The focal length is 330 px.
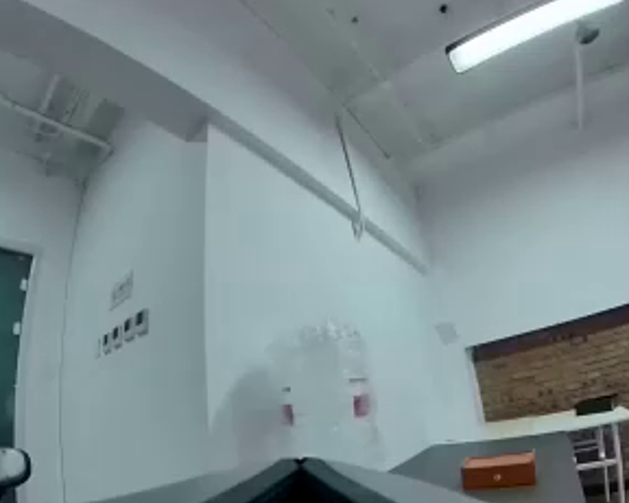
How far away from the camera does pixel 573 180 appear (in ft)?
7.560

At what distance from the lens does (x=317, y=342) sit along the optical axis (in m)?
0.771

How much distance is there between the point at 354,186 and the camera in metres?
1.922

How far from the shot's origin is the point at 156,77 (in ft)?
3.282

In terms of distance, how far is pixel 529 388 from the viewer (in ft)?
7.123

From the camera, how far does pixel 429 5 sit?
1.888m

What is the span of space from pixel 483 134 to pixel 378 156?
0.929m

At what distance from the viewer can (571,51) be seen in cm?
196.3

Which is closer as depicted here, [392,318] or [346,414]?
[346,414]

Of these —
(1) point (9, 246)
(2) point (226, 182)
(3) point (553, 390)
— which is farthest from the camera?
(3) point (553, 390)

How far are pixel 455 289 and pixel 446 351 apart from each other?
1.720 feet

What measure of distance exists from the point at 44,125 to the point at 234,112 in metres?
2.043

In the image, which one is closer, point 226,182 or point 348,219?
point 226,182

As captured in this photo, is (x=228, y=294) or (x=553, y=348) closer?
(x=228, y=294)

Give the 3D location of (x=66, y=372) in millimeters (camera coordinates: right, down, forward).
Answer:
(-1505, 688, 1617)

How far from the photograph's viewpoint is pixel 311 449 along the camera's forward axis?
0.677m

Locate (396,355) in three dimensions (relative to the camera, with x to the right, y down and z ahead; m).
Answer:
(0.456, 0.563, 1.729)

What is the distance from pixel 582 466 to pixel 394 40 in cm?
279.5

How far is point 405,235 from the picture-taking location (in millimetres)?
2430

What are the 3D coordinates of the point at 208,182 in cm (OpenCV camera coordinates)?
(-34.1, -22.9, 105.2)

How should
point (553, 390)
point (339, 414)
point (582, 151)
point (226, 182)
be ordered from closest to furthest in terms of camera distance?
point (339, 414), point (226, 182), point (553, 390), point (582, 151)

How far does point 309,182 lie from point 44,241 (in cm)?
200.3

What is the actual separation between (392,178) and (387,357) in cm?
157.6
